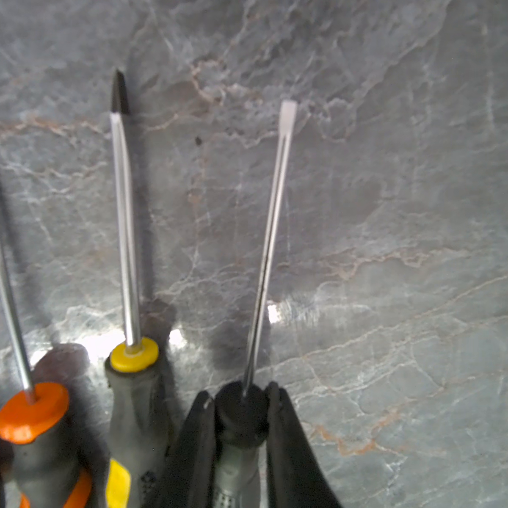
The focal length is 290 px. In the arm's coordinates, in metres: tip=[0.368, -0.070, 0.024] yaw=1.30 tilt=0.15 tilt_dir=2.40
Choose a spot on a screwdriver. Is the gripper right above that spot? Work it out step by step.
Screwdriver: at (55, 484)
Going straight down, the gripper lands at: (236, 411)
Offset right in the picture ≈ -0.061 m
Offset up in the picture ≈ -0.022 m
Picture right, in the arm's axes = (cos(yaw), sin(yaw)) = (cos(1.30), sin(1.30)) = (0.267, 0.964)
Picture up, in the arm's axes = (-sin(yaw), cos(yaw)) = (-0.964, 0.267)
Move = offset right × picture right + offset up × picture up = -0.061 × (0.267, 0.964) + (-0.022) × (-0.964, 0.267) = (0.005, -0.065) m
New position = tip + move = (0.368, -0.070) + (0.005, -0.065) = (0.373, -0.135) m
Length of the move = √(0.005² + (-0.065)²) = 0.065 m
Lined up (within 0.02 m)? 0.065 ≥ 0.02, so no
